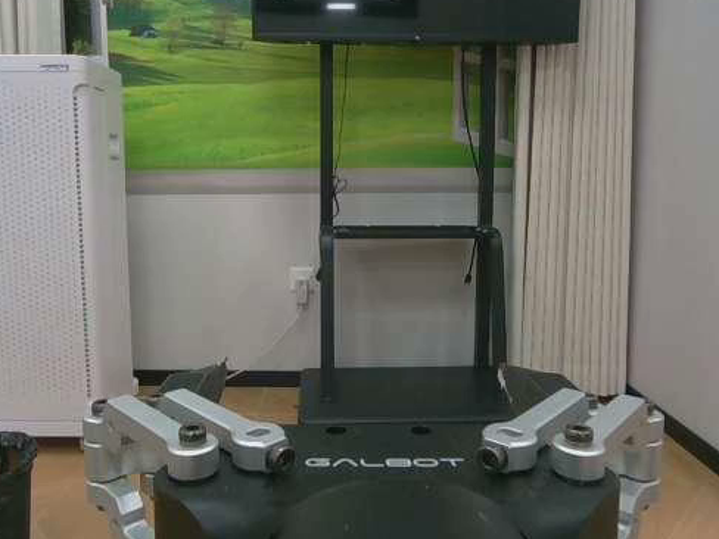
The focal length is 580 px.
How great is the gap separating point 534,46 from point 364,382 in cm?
119.1

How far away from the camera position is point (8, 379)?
151.6cm

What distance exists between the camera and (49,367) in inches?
59.64

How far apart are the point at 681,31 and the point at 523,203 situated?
64.4 centimetres

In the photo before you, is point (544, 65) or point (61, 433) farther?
point (544, 65)

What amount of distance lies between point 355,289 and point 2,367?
43.18 inches

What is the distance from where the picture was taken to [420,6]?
164.9 centimetres

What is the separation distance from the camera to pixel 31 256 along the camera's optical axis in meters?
1.464

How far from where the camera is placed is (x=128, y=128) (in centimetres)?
191.7

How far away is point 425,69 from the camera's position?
1.917 metres

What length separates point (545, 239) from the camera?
1880mm

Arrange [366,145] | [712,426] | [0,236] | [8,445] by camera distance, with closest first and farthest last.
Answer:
1. [8,445]
2. [0,236]
3. [712,426]
4. [366,145]

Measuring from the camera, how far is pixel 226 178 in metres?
1.959

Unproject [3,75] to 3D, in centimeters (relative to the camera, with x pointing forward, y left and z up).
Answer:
(138.2, 89.2, 48.6)

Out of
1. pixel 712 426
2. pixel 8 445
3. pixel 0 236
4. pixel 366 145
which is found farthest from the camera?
pixel 366 145

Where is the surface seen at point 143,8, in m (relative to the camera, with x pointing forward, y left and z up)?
(1.851, 0.719, 0.873)

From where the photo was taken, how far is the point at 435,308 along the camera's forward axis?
6.761 feet

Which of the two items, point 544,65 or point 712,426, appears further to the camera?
point 544,65

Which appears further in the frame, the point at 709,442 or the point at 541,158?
the point at 541,158

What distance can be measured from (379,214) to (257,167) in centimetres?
45.0

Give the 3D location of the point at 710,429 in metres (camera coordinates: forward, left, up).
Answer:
(1.588, -0.936, -0.425)

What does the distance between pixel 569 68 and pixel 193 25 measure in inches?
48.18

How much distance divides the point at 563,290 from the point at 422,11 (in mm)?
991
